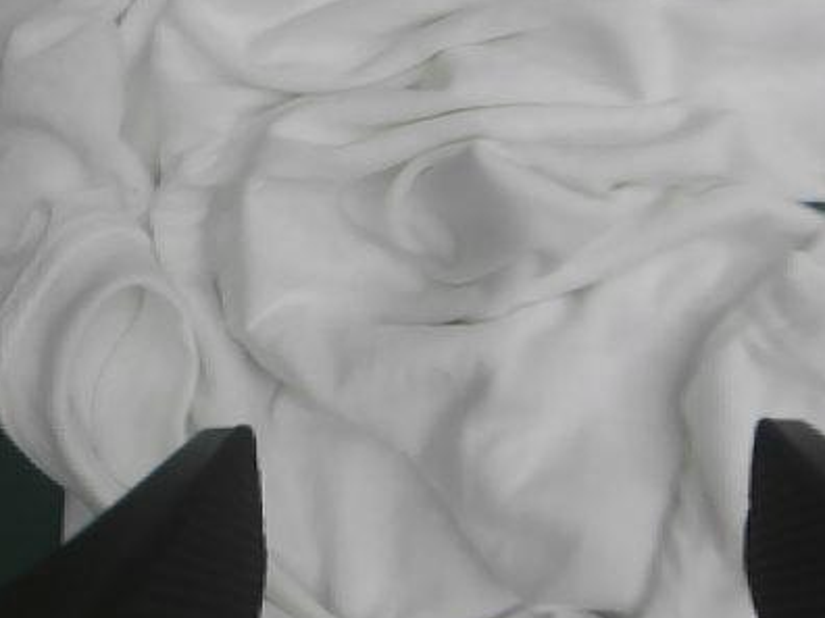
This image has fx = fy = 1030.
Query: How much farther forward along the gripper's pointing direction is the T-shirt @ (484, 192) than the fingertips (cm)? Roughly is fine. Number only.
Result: 16
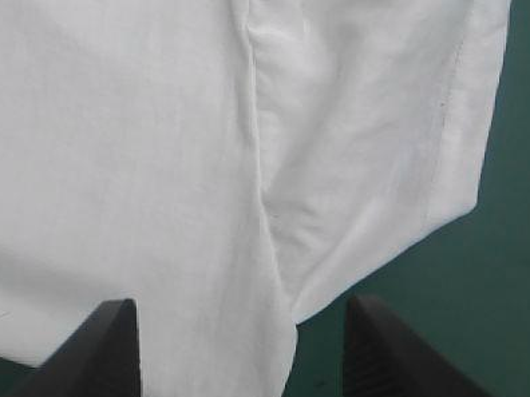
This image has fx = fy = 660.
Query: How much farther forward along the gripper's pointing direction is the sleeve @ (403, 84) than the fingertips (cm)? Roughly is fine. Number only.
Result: 16
